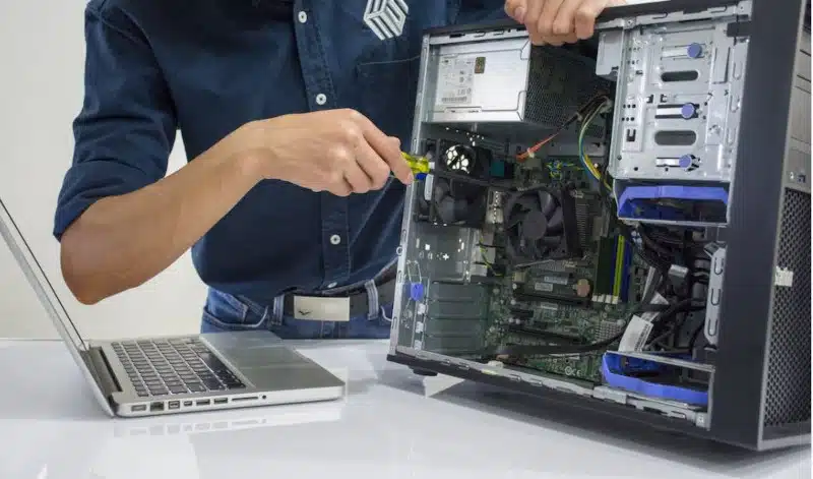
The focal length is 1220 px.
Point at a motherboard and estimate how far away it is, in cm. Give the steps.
Position in the image: (519, 259)
Edges: (426, 152), (611, 343)
Apparent size = √((611 - 426)² + (343 - 152)²) = 266 px
Real size ≈ 28.2 cm
Distance = focal length · real size / apparent size = 1220 · 28.2 / 266 = 129.3 cm
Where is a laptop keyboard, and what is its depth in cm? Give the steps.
Position in the image: (174, 367)
Edges: (113, 350), (245, 385)
Apparent size = √((245 - 113)² + (385 - 350)²) = 137 px
Real size ≈ 14.0 cm
Distance = focal length · real size / apparent size = 1220 · 14.0 / 137 = 124.7 cm
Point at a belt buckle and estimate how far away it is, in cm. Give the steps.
Position in the image: (321, 308)
Edges: (294, 306), (349, 310)
Apparent size = √((349 - 294)² + (310 - 306)²) = 55 px
Real size ≈ 6.8 cm
Distance = focal length · real size / apparent size = 1220 · 6.8 / 55 = 150.8 cm
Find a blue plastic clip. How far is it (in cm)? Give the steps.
Position in the image: (645, 386)
Edges: (602, 364), (707, 404)
Apparent size = √((707 - 602)² + (404 - 364)²) = 112 px
Real size ≈ 10.1 cm
Distance = focal length · real size / apparent size = 1220 · 10.1 / 112 = 110.0 cm
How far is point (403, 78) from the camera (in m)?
1.456
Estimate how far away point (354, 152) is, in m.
1.205
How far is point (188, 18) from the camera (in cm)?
141.2
